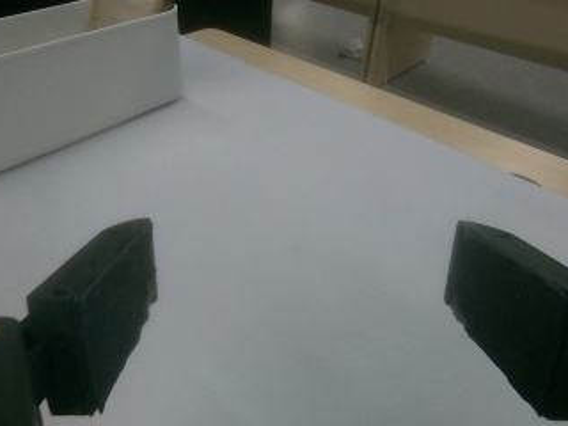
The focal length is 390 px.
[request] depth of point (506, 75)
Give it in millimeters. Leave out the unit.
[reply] 2078
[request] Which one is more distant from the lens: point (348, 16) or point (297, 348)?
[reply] point (348, 16)
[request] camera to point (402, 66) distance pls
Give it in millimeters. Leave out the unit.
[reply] 2015
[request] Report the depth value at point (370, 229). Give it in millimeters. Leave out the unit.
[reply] 291
